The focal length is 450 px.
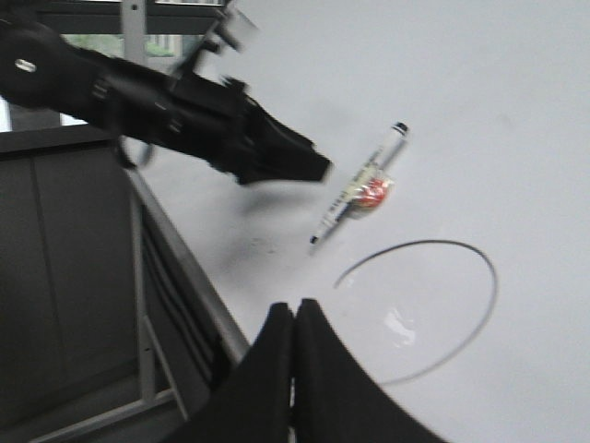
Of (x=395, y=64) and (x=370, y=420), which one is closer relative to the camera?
(x=370, y=420)

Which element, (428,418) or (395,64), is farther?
(395,64)

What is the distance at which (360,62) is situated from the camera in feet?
1.66

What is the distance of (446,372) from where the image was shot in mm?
321

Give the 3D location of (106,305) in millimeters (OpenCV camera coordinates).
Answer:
(-486, 238, 1150)

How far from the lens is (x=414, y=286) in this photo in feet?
1.19

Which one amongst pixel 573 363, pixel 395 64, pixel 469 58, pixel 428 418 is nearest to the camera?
pixel 573 363

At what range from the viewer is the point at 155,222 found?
64.1cm

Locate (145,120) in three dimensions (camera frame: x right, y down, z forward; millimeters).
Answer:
(-112, -66, 329)

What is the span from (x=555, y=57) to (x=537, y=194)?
0.12m

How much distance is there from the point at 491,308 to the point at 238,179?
217 millimetres

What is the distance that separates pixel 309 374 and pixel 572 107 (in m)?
0.34

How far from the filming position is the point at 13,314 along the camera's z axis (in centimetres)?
101.0

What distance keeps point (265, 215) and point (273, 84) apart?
0.19 meters

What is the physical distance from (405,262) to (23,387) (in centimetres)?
113.3

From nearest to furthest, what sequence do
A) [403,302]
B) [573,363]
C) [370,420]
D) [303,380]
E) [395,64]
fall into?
[370,420] < [303,380] < [573,363] < [403,302] < [395,64]

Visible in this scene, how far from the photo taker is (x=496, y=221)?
0.34 meters

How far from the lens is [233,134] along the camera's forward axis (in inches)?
13.63

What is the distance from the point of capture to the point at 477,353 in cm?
31.3

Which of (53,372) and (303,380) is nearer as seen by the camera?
(303,380)

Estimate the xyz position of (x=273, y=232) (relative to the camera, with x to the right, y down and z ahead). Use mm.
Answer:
(-28, 22, 489)

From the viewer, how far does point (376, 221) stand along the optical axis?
1.347ft

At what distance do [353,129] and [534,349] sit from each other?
0.27 metres
